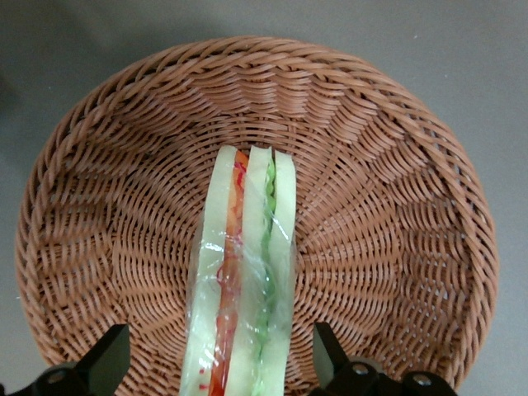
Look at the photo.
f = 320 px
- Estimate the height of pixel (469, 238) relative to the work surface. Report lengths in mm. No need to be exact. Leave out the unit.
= 61
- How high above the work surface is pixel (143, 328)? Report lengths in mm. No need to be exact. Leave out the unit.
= 15
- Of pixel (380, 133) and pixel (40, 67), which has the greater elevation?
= pixel (380, 133)
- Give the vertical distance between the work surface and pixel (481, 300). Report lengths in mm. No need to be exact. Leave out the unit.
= 60
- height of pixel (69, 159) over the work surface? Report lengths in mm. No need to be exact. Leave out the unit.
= 50
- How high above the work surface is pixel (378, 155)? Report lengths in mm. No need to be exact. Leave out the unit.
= 28
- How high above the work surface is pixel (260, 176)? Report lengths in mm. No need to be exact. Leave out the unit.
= 50
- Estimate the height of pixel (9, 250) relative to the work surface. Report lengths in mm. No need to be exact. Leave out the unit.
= 0
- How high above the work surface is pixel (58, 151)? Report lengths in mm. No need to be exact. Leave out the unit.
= 57
